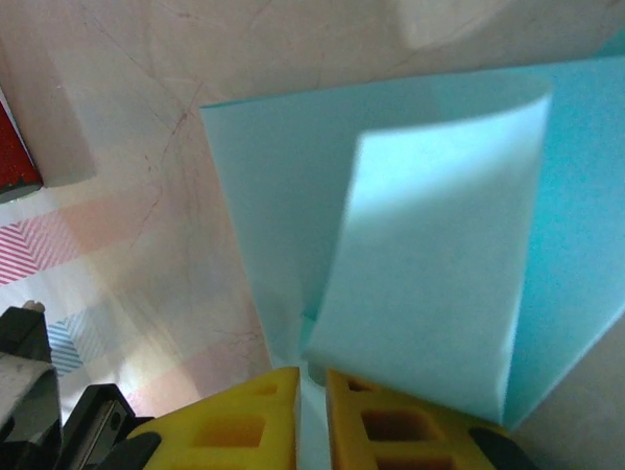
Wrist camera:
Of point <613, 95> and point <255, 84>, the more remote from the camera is point <255, 84>.
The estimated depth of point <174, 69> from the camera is 9.7 cm.
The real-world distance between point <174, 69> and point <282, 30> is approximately 4.1 cm.
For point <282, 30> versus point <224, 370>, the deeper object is point <224, 370>.
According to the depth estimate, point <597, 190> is 4.2 cm from the camera.
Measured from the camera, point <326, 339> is 7.9 cm away.
